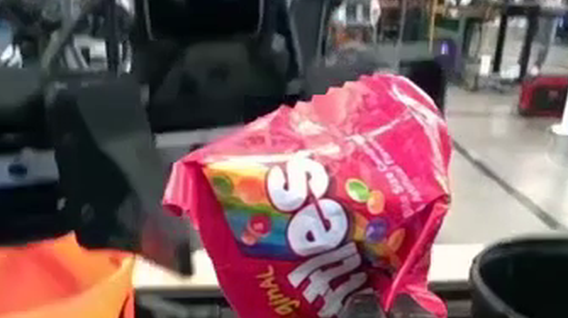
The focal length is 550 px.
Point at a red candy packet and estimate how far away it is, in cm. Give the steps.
Location: (312, 195)
Opposite edges: (218, 271), (446, 175)
Size in the image = √((446 − 218)² + (271 − 175)²) = 247 px
Physical size ≈ 5.1 cm
Depth = focal length × physical size / size in the image = 550 × 5.1 / 247 = 11.4 cm
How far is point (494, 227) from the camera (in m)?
2.875
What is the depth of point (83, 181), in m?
0.185
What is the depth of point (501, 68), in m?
5.470
